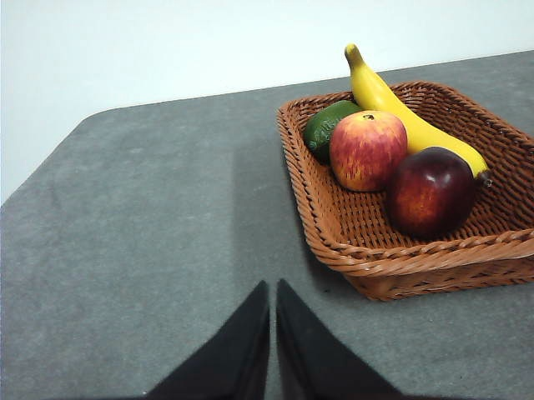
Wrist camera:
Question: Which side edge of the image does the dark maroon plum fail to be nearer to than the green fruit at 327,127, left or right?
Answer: left

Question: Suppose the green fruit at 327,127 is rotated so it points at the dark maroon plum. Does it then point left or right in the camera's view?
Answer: right

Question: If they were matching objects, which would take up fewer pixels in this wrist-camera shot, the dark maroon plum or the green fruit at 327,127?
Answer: the green fruit

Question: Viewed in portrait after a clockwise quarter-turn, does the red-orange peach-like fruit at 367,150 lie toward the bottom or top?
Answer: bottom

